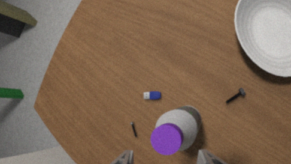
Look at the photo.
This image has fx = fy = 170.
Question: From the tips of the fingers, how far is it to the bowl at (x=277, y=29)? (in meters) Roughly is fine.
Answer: That's about 0.28 m.

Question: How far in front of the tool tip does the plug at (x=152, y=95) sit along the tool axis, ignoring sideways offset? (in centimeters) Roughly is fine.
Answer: 18 cm.

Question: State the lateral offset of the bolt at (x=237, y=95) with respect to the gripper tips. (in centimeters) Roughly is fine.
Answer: Approximately 12 cm right.

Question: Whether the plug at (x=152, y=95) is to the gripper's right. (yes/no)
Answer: no

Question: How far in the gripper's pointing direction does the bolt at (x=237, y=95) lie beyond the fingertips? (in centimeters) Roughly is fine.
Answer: Roughly 14 cm ahead of the tips.

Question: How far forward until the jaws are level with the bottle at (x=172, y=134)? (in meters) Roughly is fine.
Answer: Roughly 0.04 m ahead of the tips.

